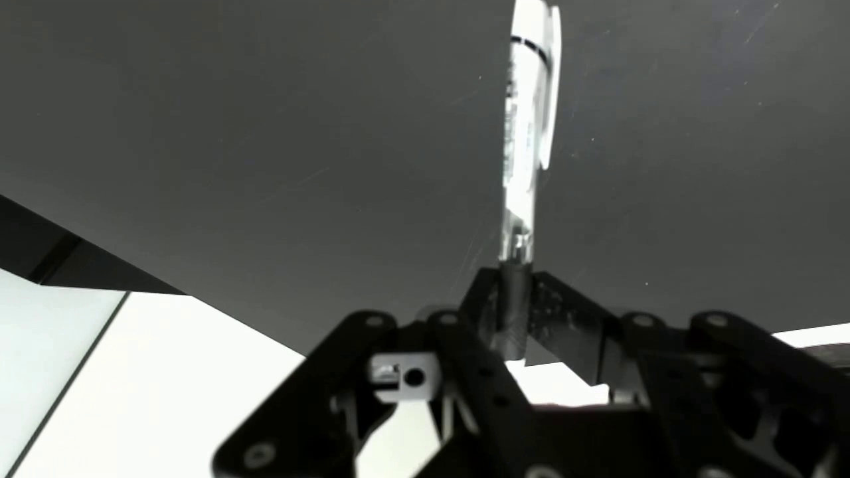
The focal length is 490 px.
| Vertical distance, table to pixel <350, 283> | 0.000 metres |
